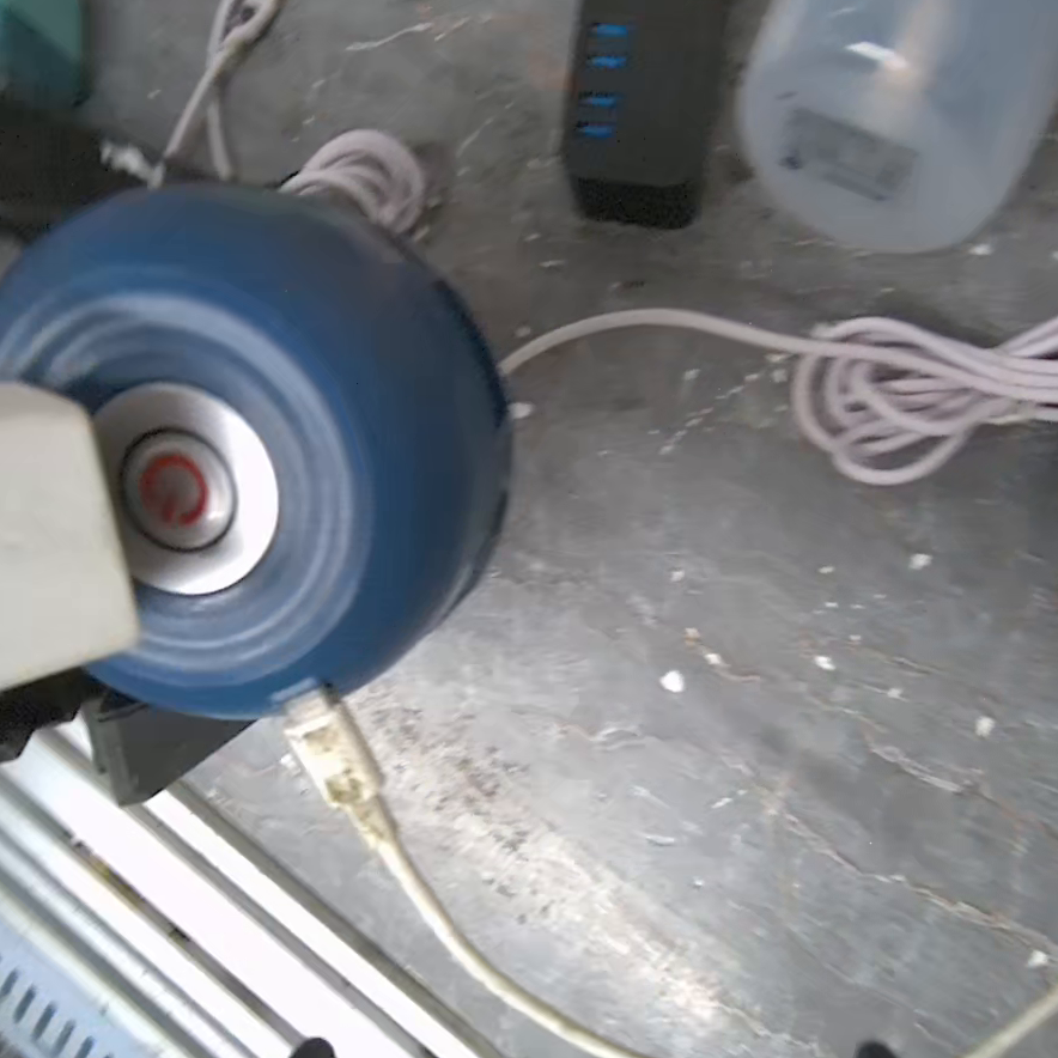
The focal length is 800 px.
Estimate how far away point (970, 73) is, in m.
0.20
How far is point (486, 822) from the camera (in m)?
0.32
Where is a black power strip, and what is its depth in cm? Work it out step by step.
Location: (649, 35)
Edge pixels: (575, 47), (723, 66)
Size in the image = sqrt((723 - 575)^2 + (66 - 47)^2) = 149 px
Real size: about 5.0 cm
Depth = focal length * real size / size in the image = 800 * 5.0 / 149 = 26.8 cm
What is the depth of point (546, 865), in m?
0.31
